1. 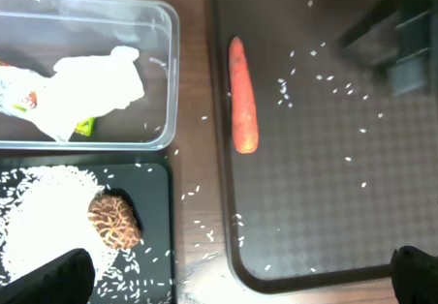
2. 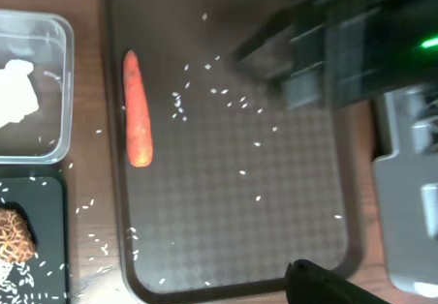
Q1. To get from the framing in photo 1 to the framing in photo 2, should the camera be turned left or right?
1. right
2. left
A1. 1. right

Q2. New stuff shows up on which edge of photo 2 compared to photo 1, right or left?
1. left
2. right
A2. 2. right

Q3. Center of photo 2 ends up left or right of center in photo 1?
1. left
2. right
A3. 2. right

